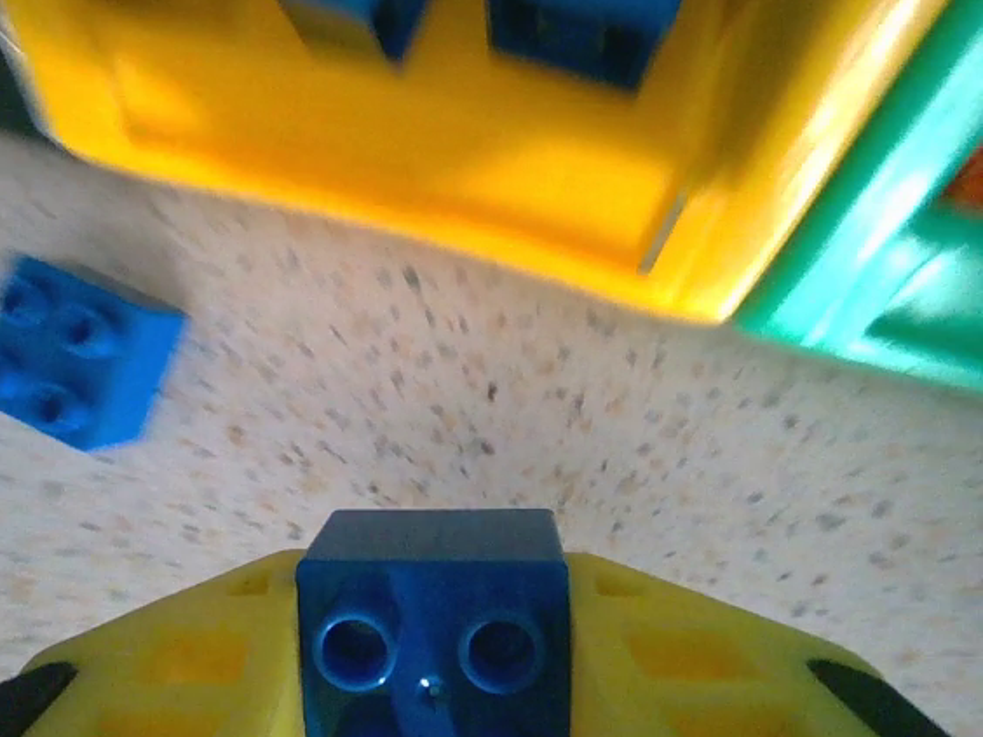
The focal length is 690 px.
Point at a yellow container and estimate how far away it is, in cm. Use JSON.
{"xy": [656, 199], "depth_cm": 9.7}
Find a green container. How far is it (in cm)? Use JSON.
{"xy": [875, 279], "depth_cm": 9.3}
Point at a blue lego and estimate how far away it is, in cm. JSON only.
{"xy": [434, 617], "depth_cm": 7.5}
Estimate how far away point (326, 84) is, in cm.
10.1
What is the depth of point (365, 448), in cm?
14.7
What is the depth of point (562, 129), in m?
0.10
